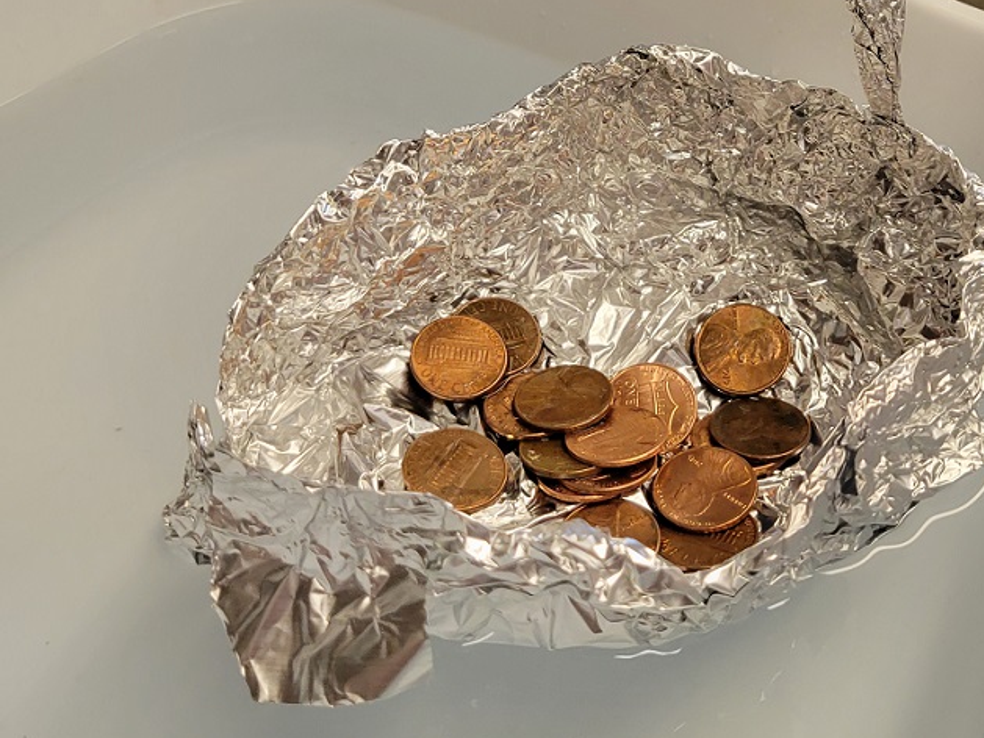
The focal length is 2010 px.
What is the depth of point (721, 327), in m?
0.405
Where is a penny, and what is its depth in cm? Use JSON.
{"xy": [598, 485], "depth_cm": 37.4}
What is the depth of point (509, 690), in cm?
34.9
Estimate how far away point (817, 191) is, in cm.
40.6
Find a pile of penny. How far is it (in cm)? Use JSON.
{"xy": [612, 429], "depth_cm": 38.2}
